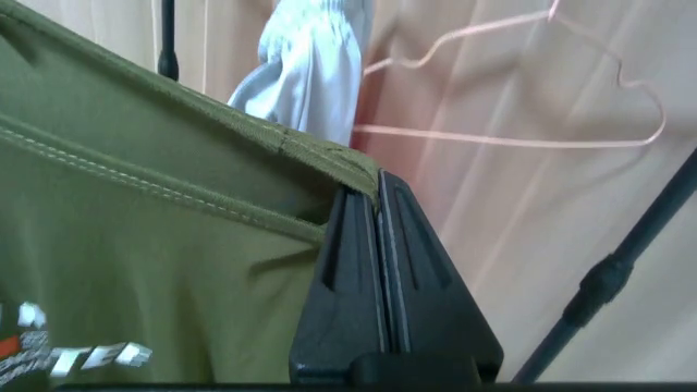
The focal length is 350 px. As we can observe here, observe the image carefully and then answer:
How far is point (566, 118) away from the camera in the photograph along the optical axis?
435 millimetres

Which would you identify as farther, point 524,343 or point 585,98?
point 524,343

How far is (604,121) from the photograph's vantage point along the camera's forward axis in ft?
1.38

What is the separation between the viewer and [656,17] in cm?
36.1

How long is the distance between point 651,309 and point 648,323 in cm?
2.7

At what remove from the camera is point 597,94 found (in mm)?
412

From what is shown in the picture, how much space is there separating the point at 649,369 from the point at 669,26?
1.650 ft

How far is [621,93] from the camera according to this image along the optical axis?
1.321 ft

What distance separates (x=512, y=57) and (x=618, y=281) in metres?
0.27

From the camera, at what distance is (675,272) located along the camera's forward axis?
18.72 inches

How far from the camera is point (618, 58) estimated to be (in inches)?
15.28

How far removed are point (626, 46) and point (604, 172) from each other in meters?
0.15

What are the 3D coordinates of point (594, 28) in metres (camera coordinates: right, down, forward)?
(0.270, -0.187, 0.385)

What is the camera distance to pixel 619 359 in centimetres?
56.4

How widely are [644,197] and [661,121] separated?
9.9cm

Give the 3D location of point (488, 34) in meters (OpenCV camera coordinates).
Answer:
(0.170, -0.199, 0.426)

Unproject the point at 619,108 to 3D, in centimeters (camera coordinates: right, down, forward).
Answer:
(31.8, -10.6, 41.1)

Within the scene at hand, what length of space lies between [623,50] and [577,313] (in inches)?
11.41

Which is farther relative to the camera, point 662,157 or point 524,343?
point 524,343

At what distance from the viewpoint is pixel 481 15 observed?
0.42 m
